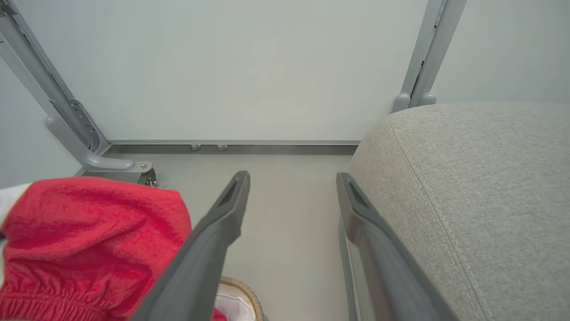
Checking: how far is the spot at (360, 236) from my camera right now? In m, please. 0.079
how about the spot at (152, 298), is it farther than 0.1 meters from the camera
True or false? false
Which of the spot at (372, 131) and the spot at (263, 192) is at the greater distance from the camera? spot at (263, 192)
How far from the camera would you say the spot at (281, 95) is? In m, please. 0.598
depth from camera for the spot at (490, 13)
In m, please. 0.439
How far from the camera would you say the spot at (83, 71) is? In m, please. 0.577
